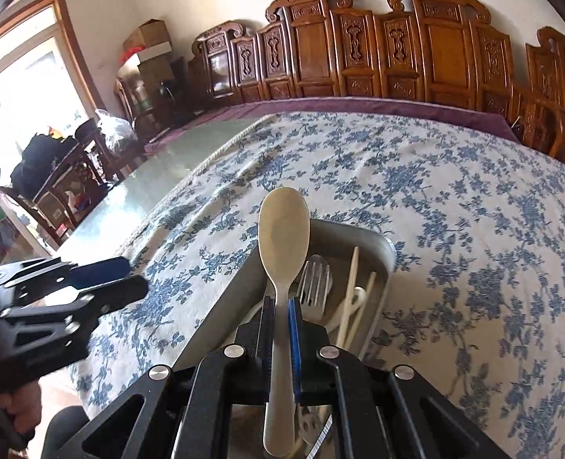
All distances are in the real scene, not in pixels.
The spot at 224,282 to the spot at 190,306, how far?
50 millimeters
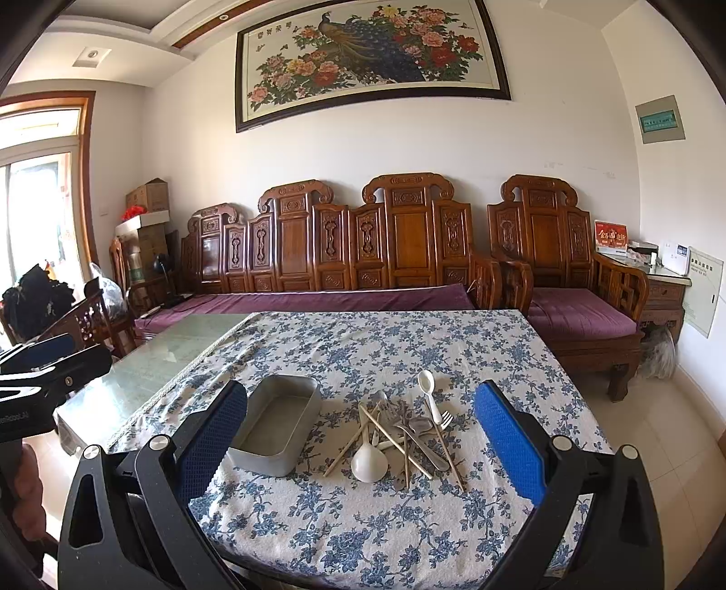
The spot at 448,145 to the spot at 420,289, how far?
859 millimeters
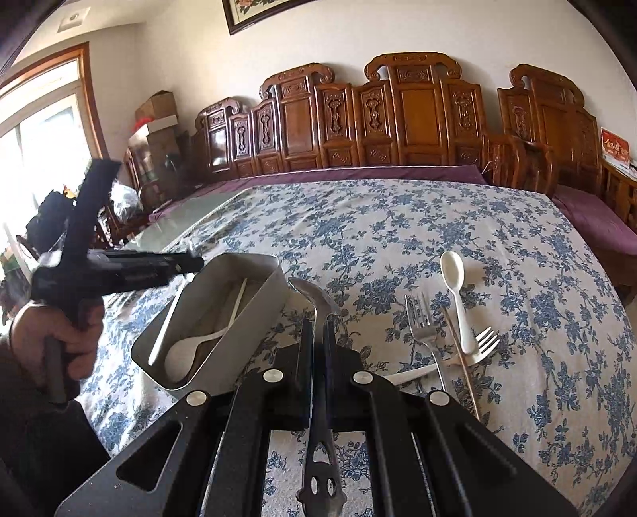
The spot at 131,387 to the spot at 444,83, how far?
1532 millimeters
